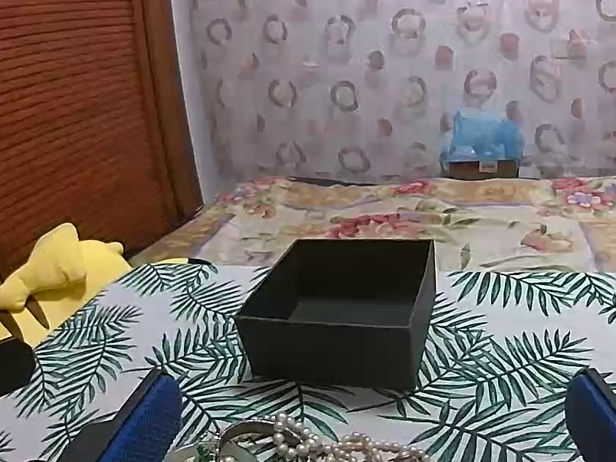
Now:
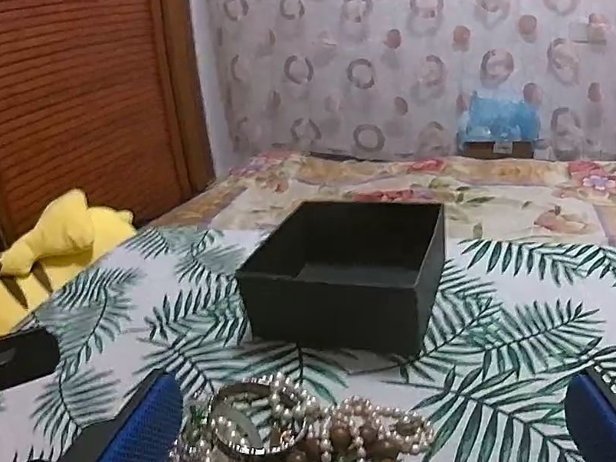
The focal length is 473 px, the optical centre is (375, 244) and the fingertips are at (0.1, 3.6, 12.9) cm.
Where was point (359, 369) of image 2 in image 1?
[358, 405]
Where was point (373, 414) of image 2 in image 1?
[373, 449]
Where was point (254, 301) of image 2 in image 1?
[253, 341]
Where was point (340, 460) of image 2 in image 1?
out of view
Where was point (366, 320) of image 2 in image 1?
[362, 358]
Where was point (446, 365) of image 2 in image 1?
[440, 399]
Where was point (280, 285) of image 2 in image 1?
[277, 326]
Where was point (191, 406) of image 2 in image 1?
[198, 446]
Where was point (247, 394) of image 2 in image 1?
[251, 434]
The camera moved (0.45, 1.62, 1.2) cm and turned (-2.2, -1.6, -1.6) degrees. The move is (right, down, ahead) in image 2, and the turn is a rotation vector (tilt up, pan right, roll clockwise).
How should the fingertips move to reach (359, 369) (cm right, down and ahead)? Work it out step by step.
Match in image 1: (358, 405)
Lens distortion: too large to triangulate
Estimated depth: about 30.5 cm
Right of the camera: about -1.1 cm
Down from the camera: about 8.3 cm
Offset = (right, down, depth) - fingertips = (-1.1, 8.3, 30.5) - (0.1, 3.6, 12.9) = (-1.2, 4.7, 17.6) cm
If I closed now, would that point be between the fingertips? no
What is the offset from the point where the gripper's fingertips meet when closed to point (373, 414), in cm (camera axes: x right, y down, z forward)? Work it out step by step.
Match in image 1: (373, 449)
Lens distortion: too large to triangulate
Estimated depth: about 26.7 cm
Right of the camera: about -0.1 cm
Down from the camera: about 10.1 cm
Offset = (right, down, depth) - fingertips = (-0.1, 10.1, 26.7) - (0.1, 3.6, 12.9) = (-0.2, 6.5, 13.8) cm
If I closed now, would that point be between the fingertips? no
